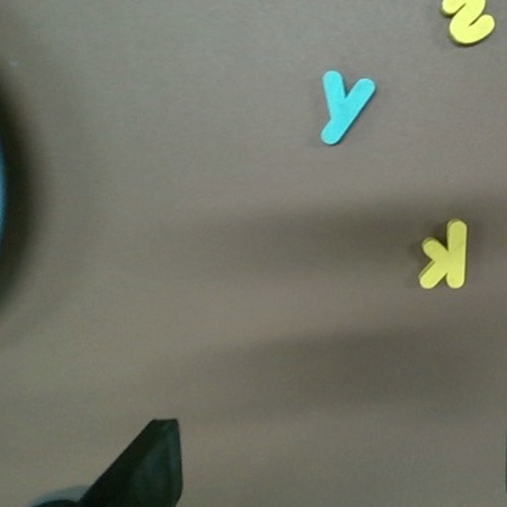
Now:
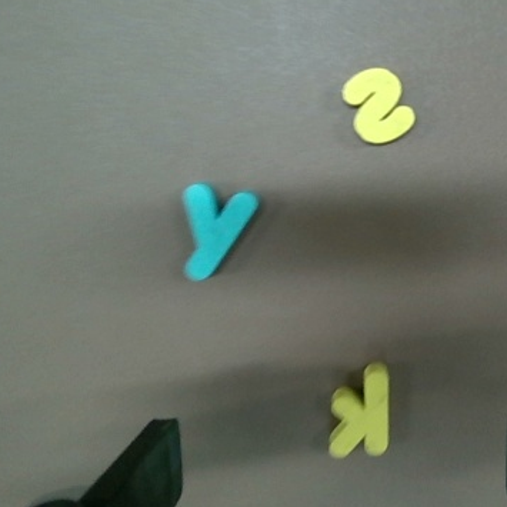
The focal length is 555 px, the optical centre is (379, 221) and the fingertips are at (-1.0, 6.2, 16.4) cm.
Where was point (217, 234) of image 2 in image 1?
[345, 109]
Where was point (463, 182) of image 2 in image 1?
out of view
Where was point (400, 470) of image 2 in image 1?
[472, 304]
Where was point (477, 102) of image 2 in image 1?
out of view
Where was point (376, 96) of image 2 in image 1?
[466, 7]
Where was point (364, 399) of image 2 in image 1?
[447, 244]
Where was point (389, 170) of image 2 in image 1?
[472, 65]
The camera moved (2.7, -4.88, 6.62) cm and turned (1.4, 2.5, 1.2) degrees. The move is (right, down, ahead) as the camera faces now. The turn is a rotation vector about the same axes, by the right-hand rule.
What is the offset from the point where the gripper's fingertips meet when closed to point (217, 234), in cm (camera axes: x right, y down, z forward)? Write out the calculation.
Same point in image 1: (345, 109)
Lens distortion: small
Corrected for the turn = (345, 109) rotated by (-1.4, -2.5, -1.2) degrees = (319, 124)
Shift in y = 124 - 234 = -110 px
Pixels from centre = 124 - 221 = -97 px
Depth = (focal length * move down - pixels from centre * move ahead) / shift = (555 * (-4.88) - (-97) * 6.62) / (-110) = (-2708.4 - (-642.14)) / (-110) = -2066.26 / (-110) = 18.8 cm
Right of the camera = (x - centre x) * depth / focal length = (217 - 379) * 18.8 / 555 = -5.5 cm
Down from the camera = (y - centre y) * depth / focal length = (234 - 221) * 18.8 / 555 = 0.4 cm
Offset = (right, down, depth) - fingertips = (-5.5, 0.4, 18.8) - (-1.0, 6.2, 16.4) = (-4.5, -5.8, 2.4) cm
If I closed now, would that point be between the fingertips? no
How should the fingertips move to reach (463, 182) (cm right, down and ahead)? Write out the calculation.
Same point in image 1: out of view, so can't triangulate
Estimated depth: about 19.9 cm
Right of the camera = (x - centre x) * depth / focal length = (463 - 379) * 19.9 / 555 = 3.0 cm
Down from the camera = (y - centre y) * depth / focal length = (182 - 221) * 19.9 / 555 = -1.4 cm
Offset = (right, down, depth) - fingertips = (3.0, -1.4, 19.9) - (-1.0, 6.2, 16.4) = (4.0, -7.6, 3.5) cm
If I closed now, would that point be between the fingertips? no
